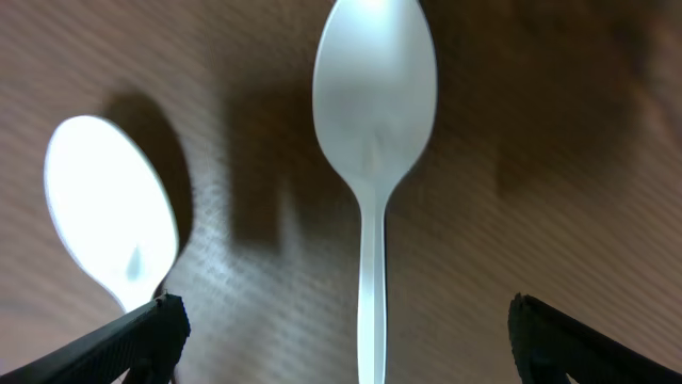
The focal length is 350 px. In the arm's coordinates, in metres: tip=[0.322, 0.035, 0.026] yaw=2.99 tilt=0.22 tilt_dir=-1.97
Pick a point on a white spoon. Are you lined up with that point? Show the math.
White spoon: at (104, 193)
Going straight down, the gripper lands at: (336, 257)
Error right in the picture ~ -0.080 m
Error up in the picture ~ 0.026 m
Picture right, in the arm's axes = (cos(yaw), sin(yaw)) = (cos(2.99), sin(2.99)) = (-0.989, 0.151)
Picture up, in the arm's axes = (-sin(yaw), cos(yaw)) = (-0.151, -0.989)
Move = error right * picture right + error up * picture up = -0.080 * (-0.989, 0.151) + 0.026 * (-0.151, -0.989) = (0.075, -0.038) m
Target = tip + move = (0.322, 0.035) + (0.075, -0.038) = (0.397, -0.003) m
Distance to move = sqrt(0.075**2 + (-0.038)**2) = 0.084 m
Lined up (within 0.02 m)? 0.084 >= 0.02, so no
